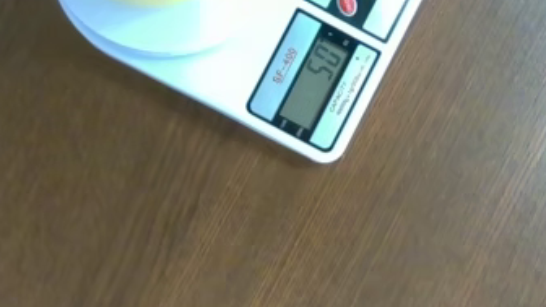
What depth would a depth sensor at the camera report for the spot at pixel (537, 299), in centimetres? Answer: approximately 30.8cm
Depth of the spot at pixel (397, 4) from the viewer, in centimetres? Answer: approximately 31.7cm
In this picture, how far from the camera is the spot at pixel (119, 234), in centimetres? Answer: approximately 32.0cm
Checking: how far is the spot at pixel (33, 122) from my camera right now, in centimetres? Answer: approximately 33.1cm
